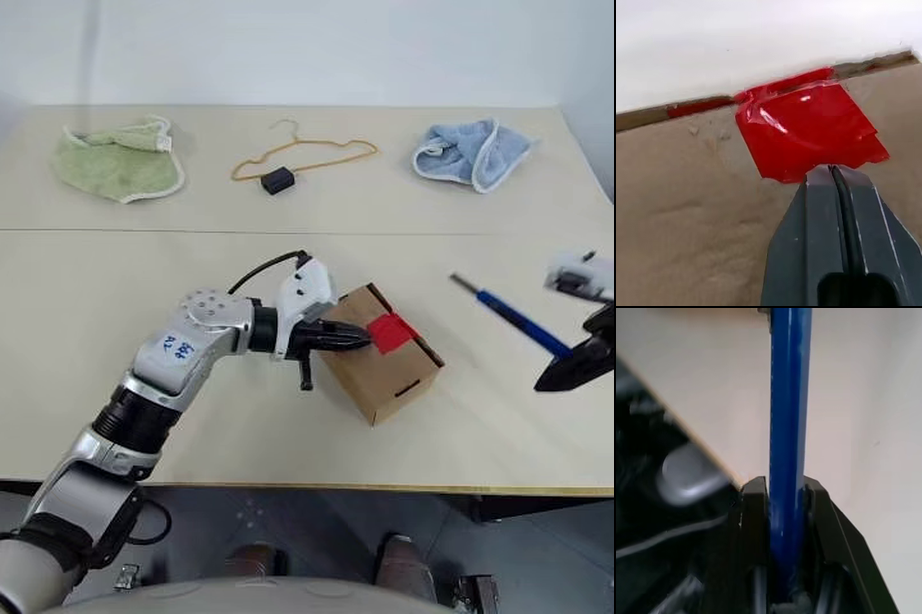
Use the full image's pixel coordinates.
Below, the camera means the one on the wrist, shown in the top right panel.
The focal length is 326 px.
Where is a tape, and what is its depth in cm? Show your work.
Location: (807, 128)
Endpoints: (746, 144), (862, 111)
Size in pixels = sqrt((862 - 746)^2 + (144 - 111)^2) = 121 px
True size: about 4.7 cm
Distance from the camera = focal length * true size / size in pixels = 326 * 4.7 / 121 = 12.7 cm
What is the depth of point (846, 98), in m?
0.13
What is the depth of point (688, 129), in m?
0.11
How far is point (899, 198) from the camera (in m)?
0.10
